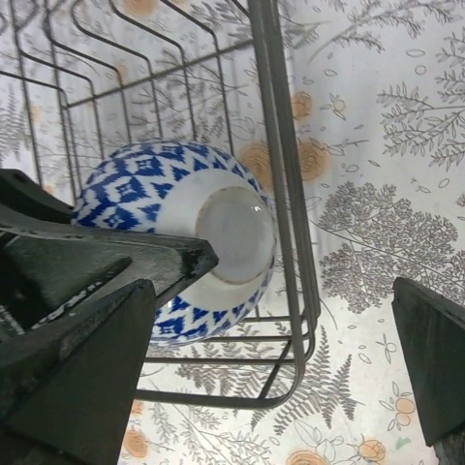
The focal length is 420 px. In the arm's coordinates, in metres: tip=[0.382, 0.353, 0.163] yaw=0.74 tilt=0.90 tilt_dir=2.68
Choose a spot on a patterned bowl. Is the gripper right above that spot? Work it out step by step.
Patterned bowl: pixel (170, 188)
Going straight down, the gripper lands at: (369, 251)
Offset right in the picture ≈ -0.062 m
Offset up in the picture ≈ 0.039 m
Picture right, in the arm's axes = (cos(yaw), sin(yaw)) = (cos(0.74), sin(0.74)) = (0.738, 0.674)
Picture up, in the arm's axes = (-sin(yaw), cos(yaw)) = (-0.674, 0.738)
Move = offset right * picture right + offset up * picture up = -0.062 * (0.738, 0.674) + 0.039 * (-0.674, 0.738) = (-0.072, -0.013) m
New position = tip + move = (0.382, 0.353) + (-0.072, -0.013) = (0.310, 0.340) m
Distance to move = sqrt((-0.072)^2 + (-0.013)^2) = 0.073 m
Lined up (within 0.02 m)? 0.073 >= 0.02, so no
